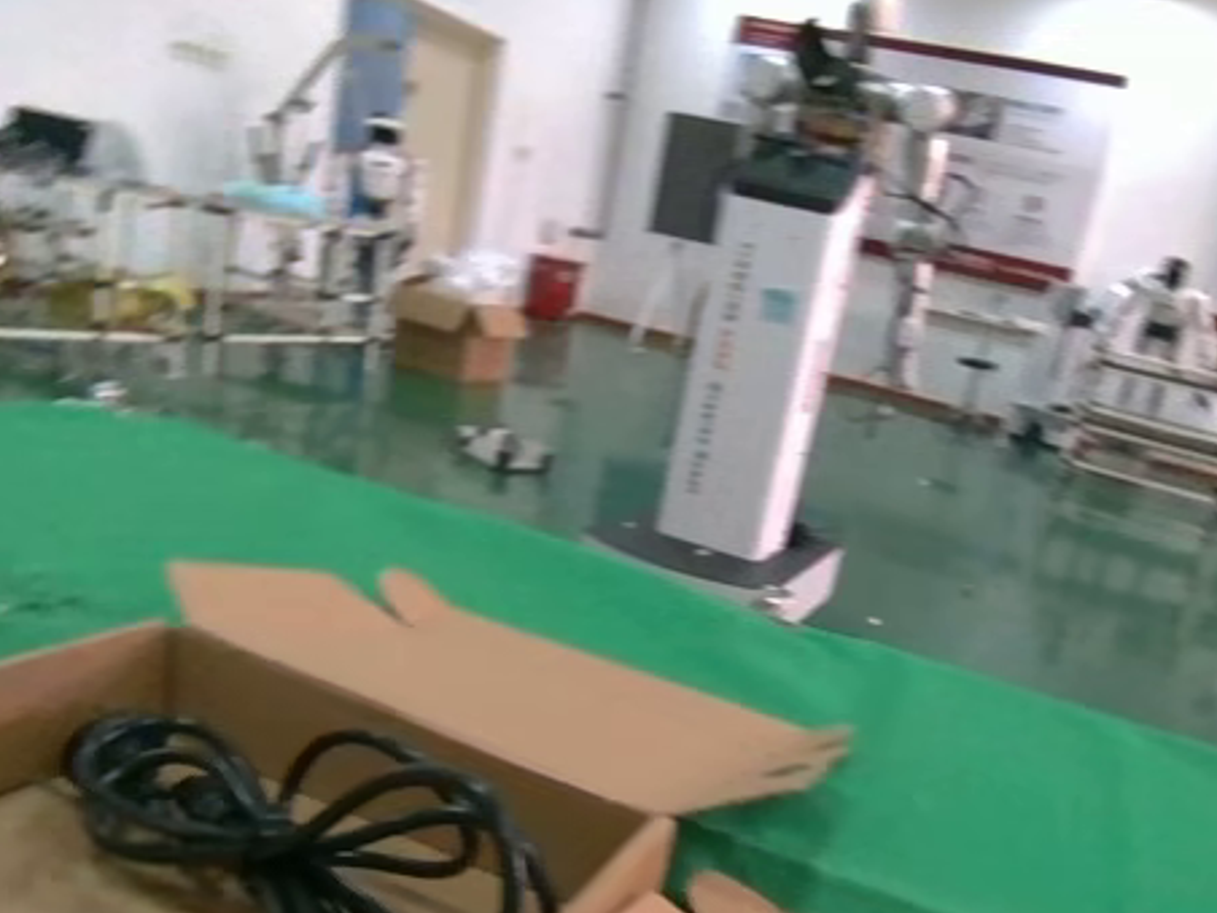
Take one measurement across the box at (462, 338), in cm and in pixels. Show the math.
Real size ≈ 60.7 cm
Edge pixels: (396, 320), (512, 353)
Apparent size = √((512 − 396)² + (353 − 320)²) = 121 px
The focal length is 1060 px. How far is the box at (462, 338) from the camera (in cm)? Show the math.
Distance = focal length × real size ÷ apparent size = 1060 × 60.7 ÷ 121 = 531.8 cm
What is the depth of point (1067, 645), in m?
3.499
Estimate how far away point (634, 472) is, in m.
4.338
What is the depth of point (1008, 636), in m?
3.464
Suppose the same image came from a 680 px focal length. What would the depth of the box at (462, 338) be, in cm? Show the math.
Distance = focal length × real size ÷ apparent size = 680 × 60.7 ÷ 121 = 341.1 cm
